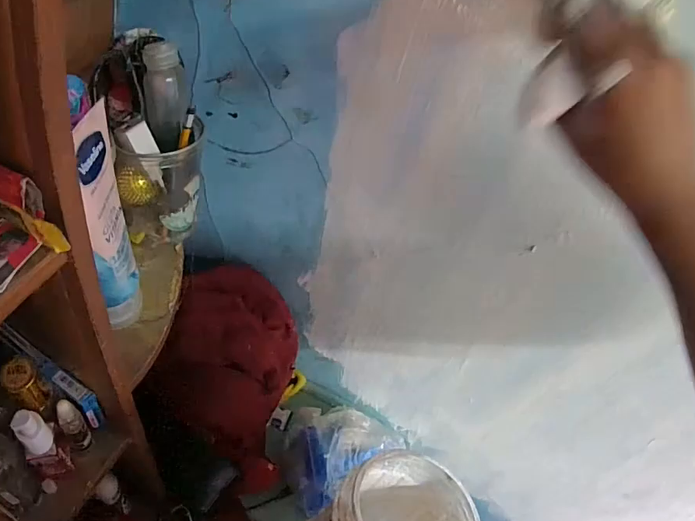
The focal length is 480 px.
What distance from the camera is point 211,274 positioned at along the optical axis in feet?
1.82

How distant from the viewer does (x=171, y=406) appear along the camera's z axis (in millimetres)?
515

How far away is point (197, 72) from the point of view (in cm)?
44.2

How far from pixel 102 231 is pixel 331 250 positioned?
274mm

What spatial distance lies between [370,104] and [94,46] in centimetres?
26.5

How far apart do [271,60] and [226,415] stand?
1.296ft

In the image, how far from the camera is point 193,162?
39.1 centimetres

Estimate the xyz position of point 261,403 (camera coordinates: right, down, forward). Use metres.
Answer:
(-0.104, 0.172, 0.554)

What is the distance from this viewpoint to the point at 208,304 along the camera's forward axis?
1.776ft

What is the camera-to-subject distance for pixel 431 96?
370 mm

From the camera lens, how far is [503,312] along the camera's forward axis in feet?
1.52

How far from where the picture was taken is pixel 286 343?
576 millimetres

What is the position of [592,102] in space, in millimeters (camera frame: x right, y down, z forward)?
(111, -77, 192)

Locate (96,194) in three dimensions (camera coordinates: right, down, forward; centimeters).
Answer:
(-15.8, -4.7, 27.4)

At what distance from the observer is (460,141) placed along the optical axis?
0.38 meters

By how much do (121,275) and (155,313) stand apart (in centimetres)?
6.4

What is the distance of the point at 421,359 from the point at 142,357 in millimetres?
333
